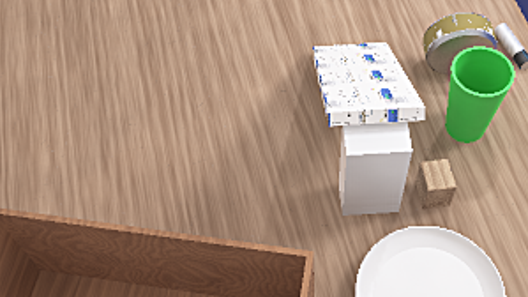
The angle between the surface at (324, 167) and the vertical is 90°.
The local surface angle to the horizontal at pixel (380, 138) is 0°.
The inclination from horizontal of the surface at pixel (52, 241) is 90°.
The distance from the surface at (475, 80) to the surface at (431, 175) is 5.2 inches.
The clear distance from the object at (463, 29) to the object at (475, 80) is 1.7 inches.
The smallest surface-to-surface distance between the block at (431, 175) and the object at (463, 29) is 5.6 inches.
